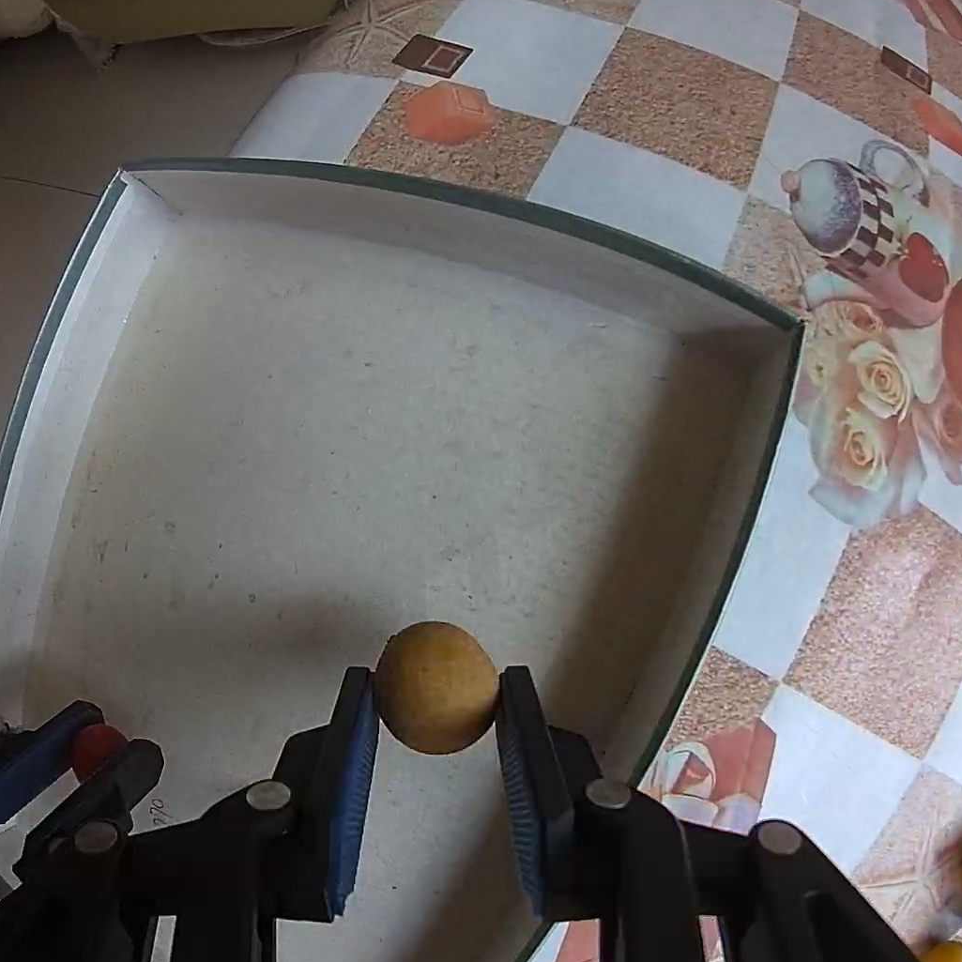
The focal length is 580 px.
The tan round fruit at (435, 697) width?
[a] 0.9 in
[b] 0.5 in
[a]
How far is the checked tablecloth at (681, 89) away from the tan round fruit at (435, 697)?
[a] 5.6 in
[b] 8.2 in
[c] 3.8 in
[b]
